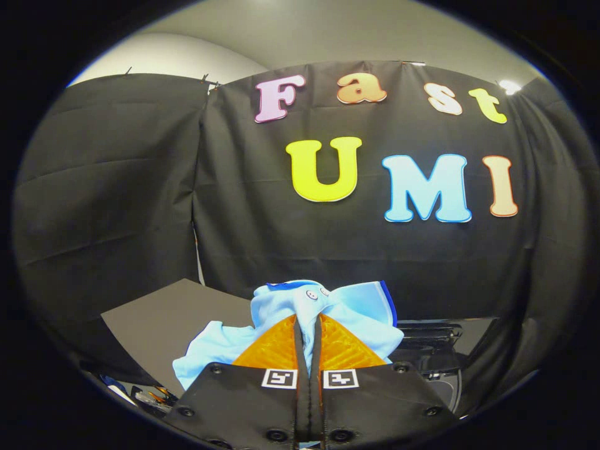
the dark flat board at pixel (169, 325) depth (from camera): 290 millimetres
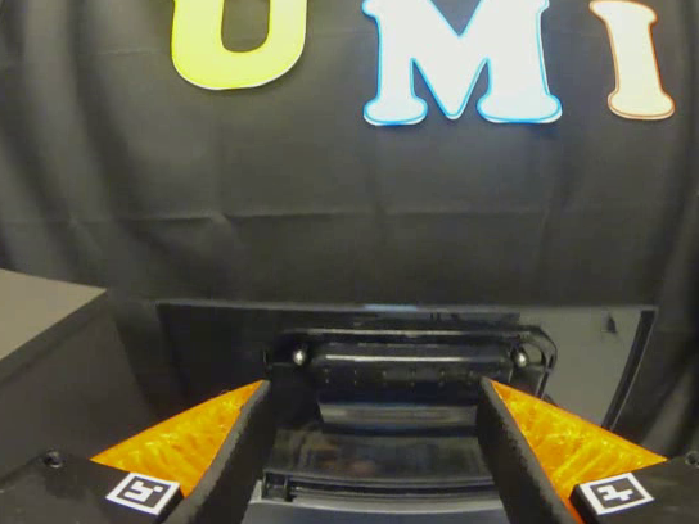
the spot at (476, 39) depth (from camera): 608 millimetres
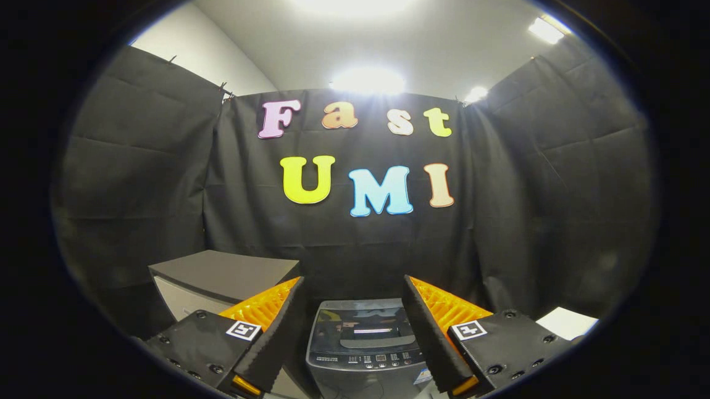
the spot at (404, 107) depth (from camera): 1230 millimetres
